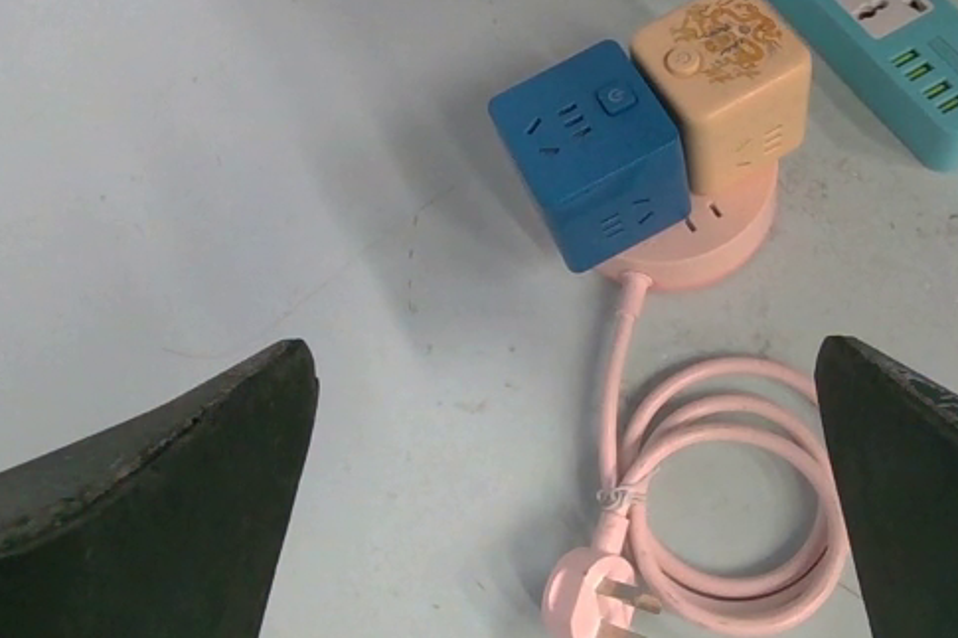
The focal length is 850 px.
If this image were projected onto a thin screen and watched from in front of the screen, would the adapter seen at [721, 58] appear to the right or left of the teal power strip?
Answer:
Left
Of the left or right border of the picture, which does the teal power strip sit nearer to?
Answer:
Right
